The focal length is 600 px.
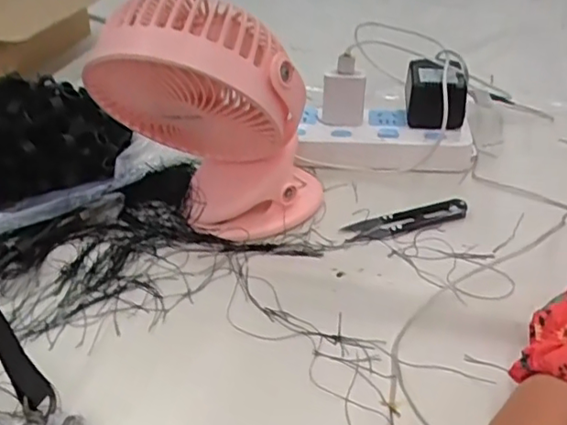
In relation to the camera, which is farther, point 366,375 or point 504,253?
point 504,253

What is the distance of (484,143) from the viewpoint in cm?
56.1

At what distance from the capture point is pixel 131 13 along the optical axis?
354 millimetres

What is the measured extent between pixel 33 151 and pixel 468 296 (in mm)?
347

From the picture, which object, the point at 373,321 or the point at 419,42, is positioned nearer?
the point at 373,321

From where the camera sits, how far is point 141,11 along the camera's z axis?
13.86 inches

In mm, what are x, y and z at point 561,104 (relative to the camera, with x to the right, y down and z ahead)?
(275, -107, 594)

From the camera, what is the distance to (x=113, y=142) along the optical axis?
0.527 metres

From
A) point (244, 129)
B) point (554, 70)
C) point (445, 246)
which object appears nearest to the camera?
point (244, 129)

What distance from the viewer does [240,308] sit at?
40.2 cm

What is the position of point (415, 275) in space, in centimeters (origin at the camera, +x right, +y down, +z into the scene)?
(9.2, 4.4, 41.9)

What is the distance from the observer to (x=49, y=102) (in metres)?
0.507

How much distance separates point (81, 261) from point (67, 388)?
0.331ft

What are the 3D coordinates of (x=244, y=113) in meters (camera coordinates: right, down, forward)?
(-0.025, -0.062, 0.375)

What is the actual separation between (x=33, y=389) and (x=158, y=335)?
84 mm

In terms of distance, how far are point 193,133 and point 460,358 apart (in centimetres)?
23.2

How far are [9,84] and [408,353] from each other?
38.4 cm

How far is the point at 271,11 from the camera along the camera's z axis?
89.0 centimetres

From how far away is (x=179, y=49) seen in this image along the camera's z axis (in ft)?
1.113

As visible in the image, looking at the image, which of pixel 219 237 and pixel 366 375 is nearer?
pixel 366 375

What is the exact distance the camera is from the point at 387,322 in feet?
1.272

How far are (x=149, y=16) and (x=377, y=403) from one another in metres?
0.262

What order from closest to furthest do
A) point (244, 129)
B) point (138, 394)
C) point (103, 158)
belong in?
point (138, 394), point (244, 129), point (103, 158)
